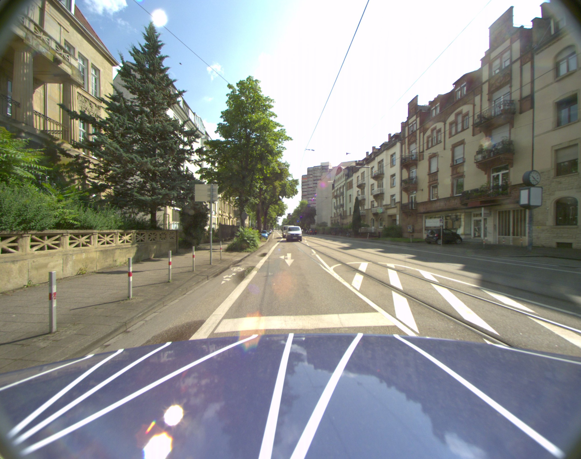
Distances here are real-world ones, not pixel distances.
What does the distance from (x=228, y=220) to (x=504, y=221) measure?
4878 cm

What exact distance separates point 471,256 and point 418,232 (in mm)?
16235

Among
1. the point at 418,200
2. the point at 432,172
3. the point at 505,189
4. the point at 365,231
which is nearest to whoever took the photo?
the point at 505,189

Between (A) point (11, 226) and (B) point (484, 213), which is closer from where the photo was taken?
(A) point (11, 226)

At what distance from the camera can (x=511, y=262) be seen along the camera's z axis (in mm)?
11111

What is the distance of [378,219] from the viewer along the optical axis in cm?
3927

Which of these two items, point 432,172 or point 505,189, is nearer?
point 505,189

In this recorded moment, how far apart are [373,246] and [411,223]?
1465 cm

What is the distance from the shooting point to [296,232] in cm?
2527

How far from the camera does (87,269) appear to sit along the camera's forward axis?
653 centimetres

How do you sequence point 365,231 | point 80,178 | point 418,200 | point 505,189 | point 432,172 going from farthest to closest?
point 365,231 → point 418,200 → point 432,172 → point 505,189 → point 80,178

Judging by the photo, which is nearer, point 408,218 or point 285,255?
point 285,255

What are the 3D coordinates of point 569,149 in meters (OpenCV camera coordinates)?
(19.13, -5.62, 14.02)

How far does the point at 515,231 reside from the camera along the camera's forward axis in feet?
56.5

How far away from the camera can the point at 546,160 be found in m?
15.1

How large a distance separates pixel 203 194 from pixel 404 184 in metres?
30.1

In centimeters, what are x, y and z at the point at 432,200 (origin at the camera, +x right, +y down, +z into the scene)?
(1816, -403, 2624)

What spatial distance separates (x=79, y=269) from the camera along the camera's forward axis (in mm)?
6237

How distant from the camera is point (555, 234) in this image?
14.5 metres

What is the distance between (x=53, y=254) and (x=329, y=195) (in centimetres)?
7692

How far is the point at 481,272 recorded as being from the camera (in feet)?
25.4

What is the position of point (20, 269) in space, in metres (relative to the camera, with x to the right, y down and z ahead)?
(-6.38, 0.89, 4.80)

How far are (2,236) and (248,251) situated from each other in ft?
35.6
